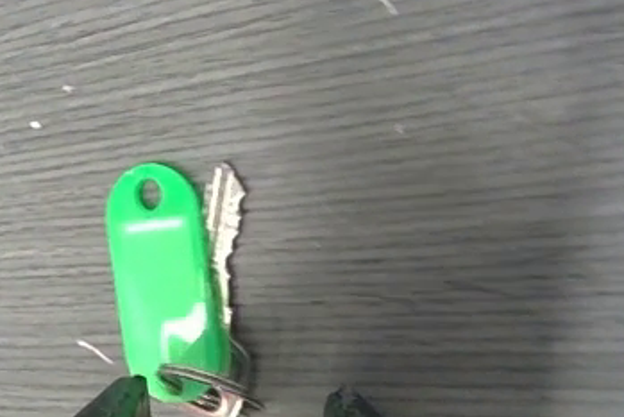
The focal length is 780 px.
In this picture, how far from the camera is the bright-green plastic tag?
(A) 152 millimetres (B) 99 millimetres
A
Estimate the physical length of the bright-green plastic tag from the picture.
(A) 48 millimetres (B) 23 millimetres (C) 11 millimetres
A
